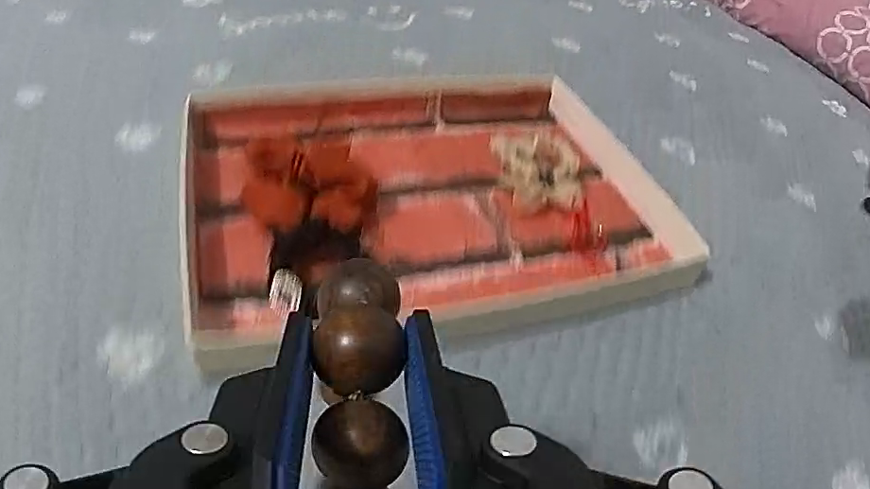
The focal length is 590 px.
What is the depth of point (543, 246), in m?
0.386
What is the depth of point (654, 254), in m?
0.382
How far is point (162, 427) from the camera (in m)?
0.268
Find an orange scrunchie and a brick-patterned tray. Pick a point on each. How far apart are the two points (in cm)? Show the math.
Orange scrunchie: at (296, 183), depth ≈ 37.1 cm
Brick-patterned tray: at (485, 264), depth ≈ 37.0 cm
Offset across the image ≈ 13.2 cm
Depth offset = 37.1 − 37.0 = 0.1 cm
Total distance = √(offset across the image² + depth offset²) = √(13.2² + 0.1²) = 13.2 cm
